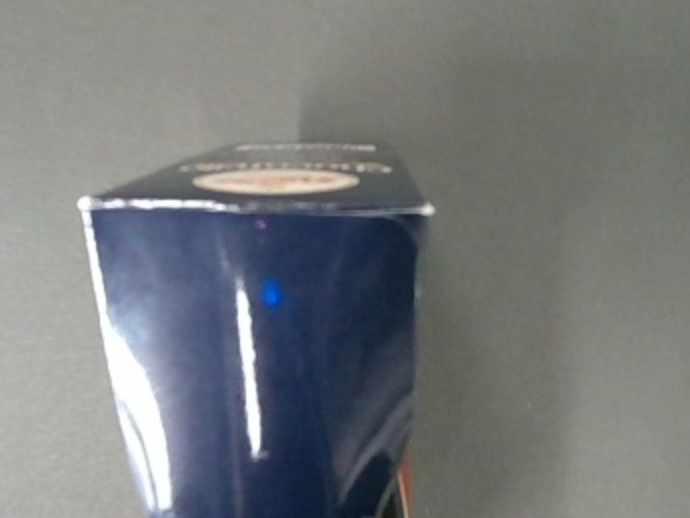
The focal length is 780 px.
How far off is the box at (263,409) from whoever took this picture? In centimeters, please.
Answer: The distance between the camera and the box at (263,409) comes out to 10.2 centimetres.
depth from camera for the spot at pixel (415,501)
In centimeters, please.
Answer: Looking through the camera, the spot at pixel (415,501) is about 26.2 centimetres away.
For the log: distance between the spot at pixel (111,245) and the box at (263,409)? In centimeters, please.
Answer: distance from the spot at pixel (111,245) to the box at (263,409) is roughly 2.9 centimetres
